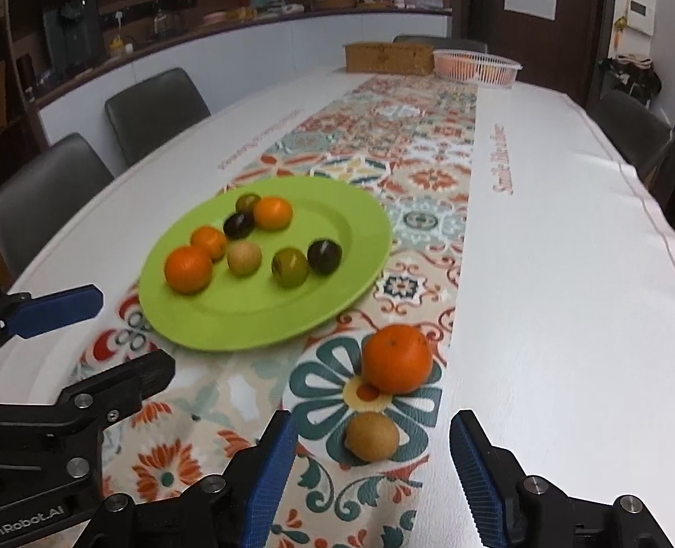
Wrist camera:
Operator: Which is further off, the white basket at (x=476, y=67) or the white cloth at (x=594, y=275)?
Robot: The white basket
Operator: From the camera, how far is the tan round fruit at (x=372, y=435)? Answer in cm. No need to be exact. Write numbers in words.
Robot: Sixteen centimetres
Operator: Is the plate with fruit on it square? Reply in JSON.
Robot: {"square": false, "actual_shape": "round"}
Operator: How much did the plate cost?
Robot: I can't tell the plate's price from a photo.
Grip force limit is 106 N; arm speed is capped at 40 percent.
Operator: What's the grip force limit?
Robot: 106 N
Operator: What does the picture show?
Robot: A robot gripper is over a long table with a patterned runner, where small round fruits lie on a plate and beside it, with baskets and chairs further back.
Operator: Need the closer of the green plate at (x=361, y=237) and the wicker box at (x=389, y=57) to the camera.
Robot: The green plate
